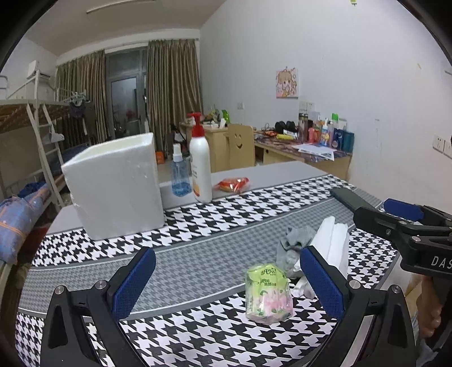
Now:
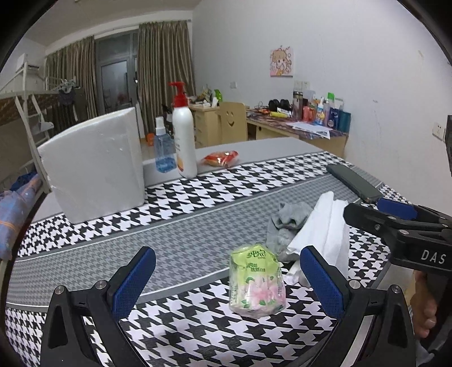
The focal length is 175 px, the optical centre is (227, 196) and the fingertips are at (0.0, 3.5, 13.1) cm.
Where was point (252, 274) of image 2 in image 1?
[265, 288]
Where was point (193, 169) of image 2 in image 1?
[208, 195]
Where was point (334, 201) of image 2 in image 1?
[335, 225]
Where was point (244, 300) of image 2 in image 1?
[259, 308]
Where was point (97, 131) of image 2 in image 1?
[124, 158]
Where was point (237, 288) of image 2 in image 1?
[252, 300]
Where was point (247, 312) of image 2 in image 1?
[261, 319]
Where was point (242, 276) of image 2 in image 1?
[257, 290]
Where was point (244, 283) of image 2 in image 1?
[258, 295]
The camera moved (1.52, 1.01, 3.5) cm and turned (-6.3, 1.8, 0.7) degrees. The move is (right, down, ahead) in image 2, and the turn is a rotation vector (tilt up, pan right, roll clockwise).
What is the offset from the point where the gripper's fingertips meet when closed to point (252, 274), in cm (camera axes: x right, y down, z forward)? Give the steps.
In image 1: (265, 288)
Lens distortion: too large to triangulate
Estimated depth ≈ 14.9 cm
Right of the camera ≈ 2.3 cm
Down from the camera ≈ 7.2 cm
Offset = (right, down, depth) − fingertips = (2.3, 7.2, 14.9) − (0.0, 3.5, 13.1) = (2.3, 3.7, 1.8) cm
Would closing now pinch that exact spot? no
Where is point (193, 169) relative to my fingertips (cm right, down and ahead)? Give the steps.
In image 1: (208, 195)
Lens distortion: small
Corrected for the turn = (208, 195) rotated by (6.3, -1.8, -0.7) degrees = (202, 176)
Parallax in x = 202 − 193 = 9 px, too small to triangulate
Estimated depth ≈ 34.8 cm
Right of the camera ≈ -7.0 cm
Down from the camera ≈ -5.5 cm
Offset = (right, down, depth) − fingertips = (-7.0, -5.5, 34.8) − (0.0, 3.5, 13.1) = (-7.0, -9.0, 21.7) cm
Would closing now pinch that exact spot? no
